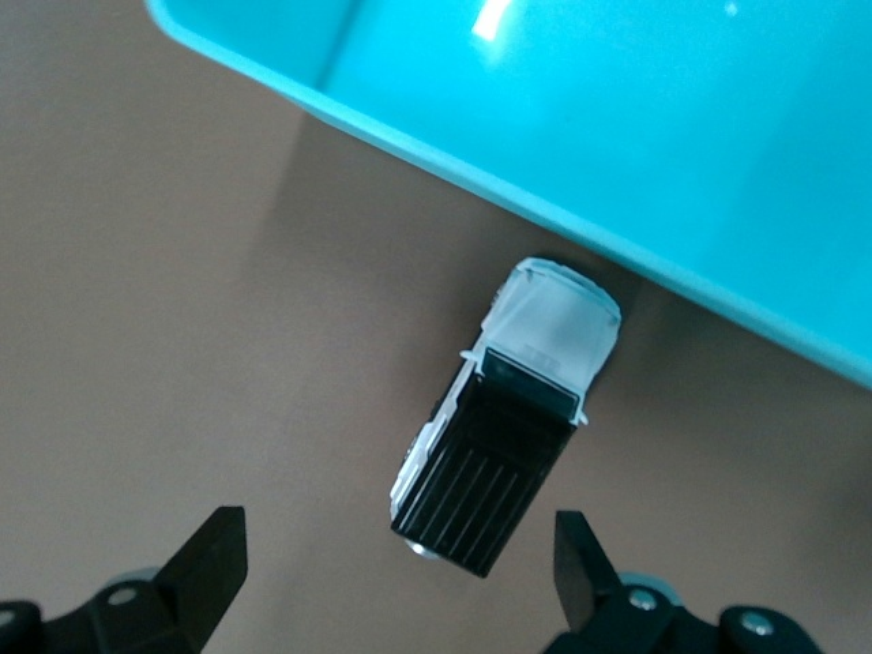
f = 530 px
> is the white jeep toy at (511, 421) on the gripper's right side
True or false?
true
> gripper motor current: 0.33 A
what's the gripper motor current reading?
0.33 A
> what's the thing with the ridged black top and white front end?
a toy car, jeep/SUV style
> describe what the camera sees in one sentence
A white toy car with a black roof sits on a brownish-grey surface next to a bright blue plastic container, with two black gripper fingers at the bottom of the view.
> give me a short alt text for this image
Toy SUV beside a blue container, seen from above between gripper fingers.
